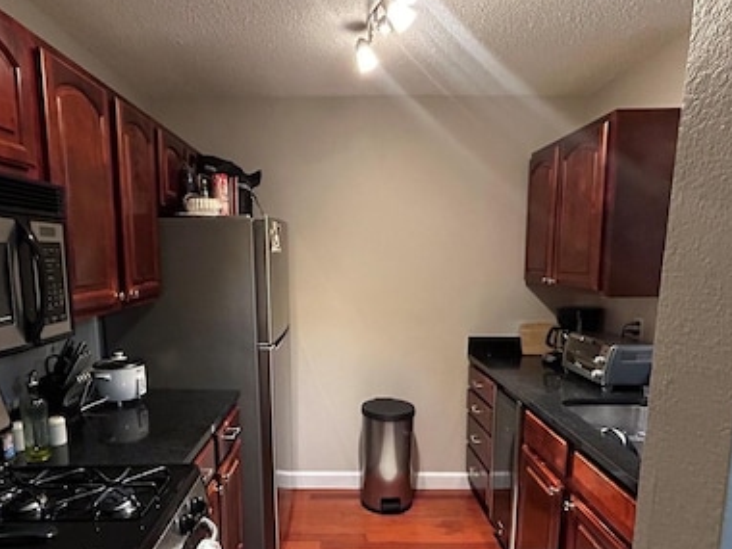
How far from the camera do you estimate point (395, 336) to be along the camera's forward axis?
11.1ft

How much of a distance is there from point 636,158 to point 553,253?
0.67 m

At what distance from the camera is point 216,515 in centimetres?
188

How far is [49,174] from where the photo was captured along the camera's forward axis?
1.54 metres

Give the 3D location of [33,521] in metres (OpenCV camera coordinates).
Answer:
(-0.80, 0.59, 1.17)

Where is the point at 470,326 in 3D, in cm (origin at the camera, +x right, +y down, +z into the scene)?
(66, 35, 339)

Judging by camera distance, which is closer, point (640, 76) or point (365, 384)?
point (640, 76)

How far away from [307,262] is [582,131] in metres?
1.64

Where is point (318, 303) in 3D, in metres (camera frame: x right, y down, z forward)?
(-0.31, 0.20, 3.33)

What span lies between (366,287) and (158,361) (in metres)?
1.38

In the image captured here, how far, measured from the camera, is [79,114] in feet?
5.68

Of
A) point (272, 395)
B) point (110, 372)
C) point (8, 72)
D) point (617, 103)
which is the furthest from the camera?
point (617, 103)

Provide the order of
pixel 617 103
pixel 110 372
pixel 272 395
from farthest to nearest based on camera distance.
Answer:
pixel 617 103
pixel 272 395
pixel 110 372

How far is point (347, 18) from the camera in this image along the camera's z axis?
225 centimetres

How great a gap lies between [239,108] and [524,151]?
173cm

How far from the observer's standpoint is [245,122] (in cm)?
326

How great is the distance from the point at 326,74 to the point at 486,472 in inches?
91.9

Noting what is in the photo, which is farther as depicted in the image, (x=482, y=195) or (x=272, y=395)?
(x=482, y=195)

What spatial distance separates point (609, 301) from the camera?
10.1 feet

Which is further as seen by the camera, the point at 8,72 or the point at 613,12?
the point at 613,12

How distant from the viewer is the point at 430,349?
3385 millimetres

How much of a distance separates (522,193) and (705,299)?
2962mm

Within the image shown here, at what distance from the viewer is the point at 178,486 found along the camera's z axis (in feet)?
4.47
